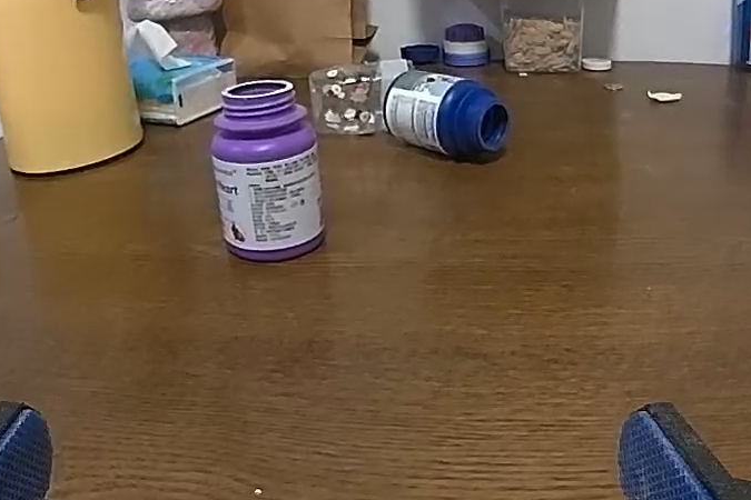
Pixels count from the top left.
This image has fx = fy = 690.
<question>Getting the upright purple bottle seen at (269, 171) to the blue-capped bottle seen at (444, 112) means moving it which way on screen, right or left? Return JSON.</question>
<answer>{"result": "right"}</answer>
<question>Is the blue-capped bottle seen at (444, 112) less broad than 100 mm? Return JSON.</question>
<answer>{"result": true}</answer>
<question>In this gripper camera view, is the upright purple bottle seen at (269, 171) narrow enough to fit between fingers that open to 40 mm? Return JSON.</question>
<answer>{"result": false}</answer>
